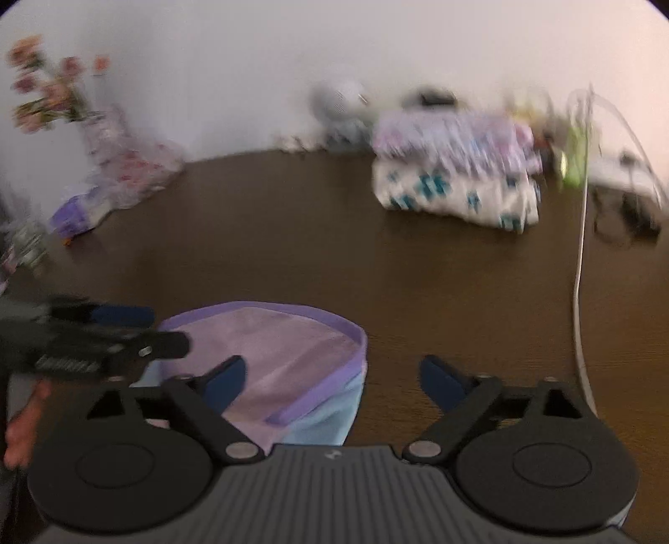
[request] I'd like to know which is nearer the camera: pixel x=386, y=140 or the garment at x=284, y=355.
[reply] garment at x=284, y=355
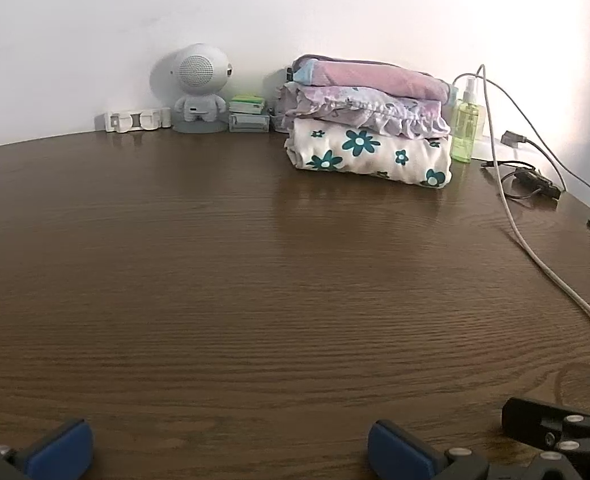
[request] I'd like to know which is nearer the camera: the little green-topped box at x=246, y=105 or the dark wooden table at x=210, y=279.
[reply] dark wooden table
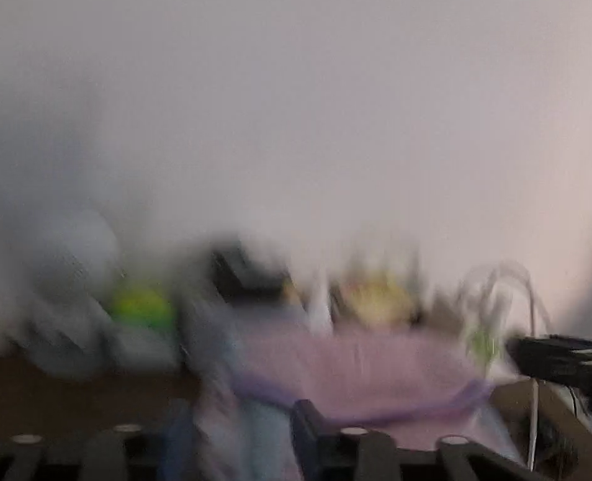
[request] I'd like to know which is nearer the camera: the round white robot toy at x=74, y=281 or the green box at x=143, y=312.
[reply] round white robot toy
